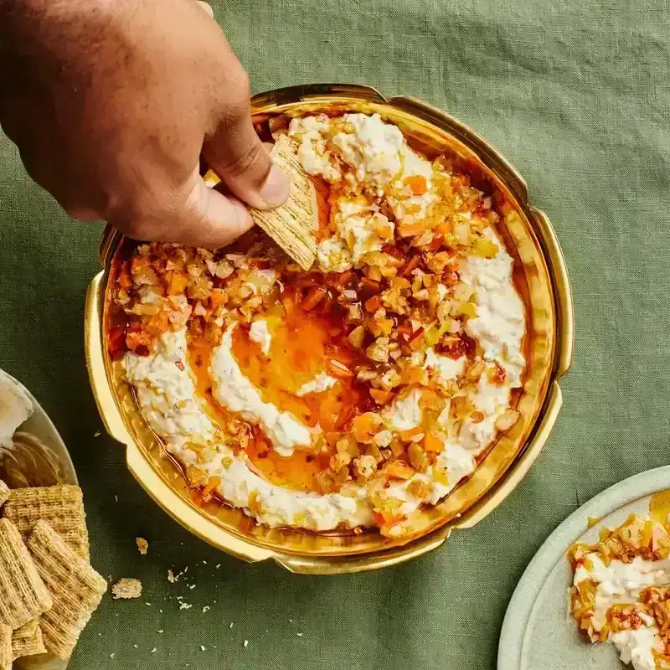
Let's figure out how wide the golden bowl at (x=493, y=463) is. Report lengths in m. approx. 0.242 meters
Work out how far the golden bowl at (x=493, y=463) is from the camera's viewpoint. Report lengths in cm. approx. 56.4 centimeters
